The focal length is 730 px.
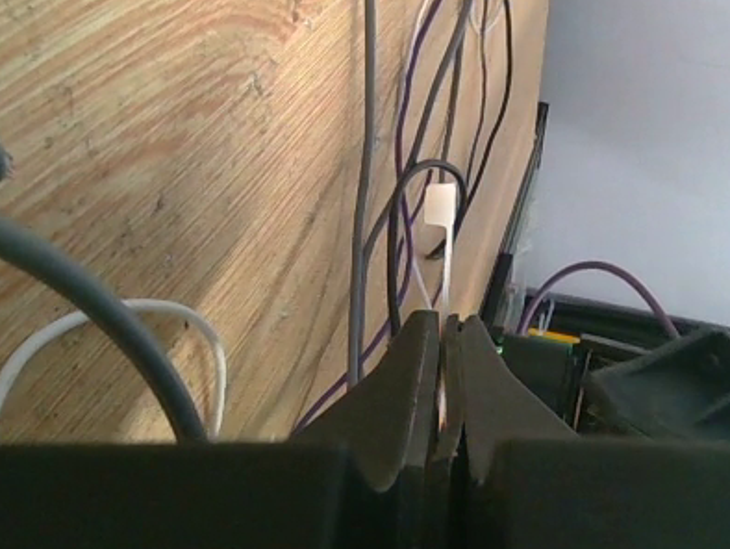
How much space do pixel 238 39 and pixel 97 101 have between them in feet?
0.127

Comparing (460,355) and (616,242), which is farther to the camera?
(616,242)

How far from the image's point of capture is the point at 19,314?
0.095 m

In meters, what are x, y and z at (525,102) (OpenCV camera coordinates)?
(0.124, -0.132, 0.545)

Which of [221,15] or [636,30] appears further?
[636,30]

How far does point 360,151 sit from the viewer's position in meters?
0.207

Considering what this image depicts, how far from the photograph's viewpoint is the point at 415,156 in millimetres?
258

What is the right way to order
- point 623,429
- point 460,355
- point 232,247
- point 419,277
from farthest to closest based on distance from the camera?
point 419,277
point 623,429
point 232,247
point 460,355

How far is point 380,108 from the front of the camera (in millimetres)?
217

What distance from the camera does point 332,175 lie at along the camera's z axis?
0.623 ft

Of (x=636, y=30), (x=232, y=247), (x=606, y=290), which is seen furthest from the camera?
(x=606, y=290)

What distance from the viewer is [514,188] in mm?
598

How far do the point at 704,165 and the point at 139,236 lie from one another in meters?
0.701

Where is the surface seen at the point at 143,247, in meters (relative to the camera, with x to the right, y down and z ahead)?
(-0.034, -0.004, 0.118)

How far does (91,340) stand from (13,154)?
0.032 m

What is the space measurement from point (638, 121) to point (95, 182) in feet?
2.223

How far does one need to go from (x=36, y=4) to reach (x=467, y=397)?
70 mm

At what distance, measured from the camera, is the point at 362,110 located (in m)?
0.202

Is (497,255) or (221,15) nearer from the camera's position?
(221,15)

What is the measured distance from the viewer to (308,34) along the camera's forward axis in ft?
0.519

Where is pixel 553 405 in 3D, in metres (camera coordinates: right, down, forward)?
(0.133, 0.092, 0.503)

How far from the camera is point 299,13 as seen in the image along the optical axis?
5.95 inches

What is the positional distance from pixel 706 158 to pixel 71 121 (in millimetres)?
712
